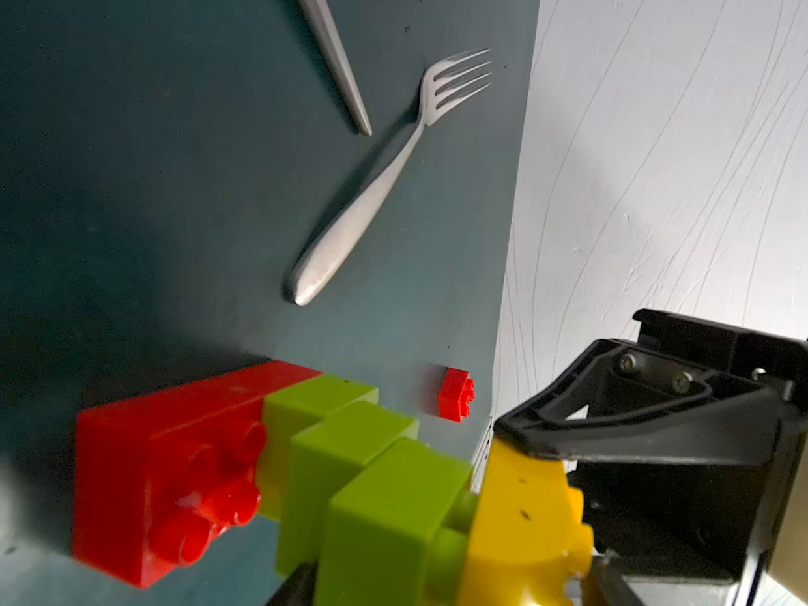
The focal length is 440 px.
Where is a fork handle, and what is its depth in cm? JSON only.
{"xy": [331, 247], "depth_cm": 16.3}
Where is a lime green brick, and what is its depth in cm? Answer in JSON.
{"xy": [392, 546], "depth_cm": 7.4}
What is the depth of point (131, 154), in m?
0.089
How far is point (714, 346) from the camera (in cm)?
16.4
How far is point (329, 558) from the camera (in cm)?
7.6
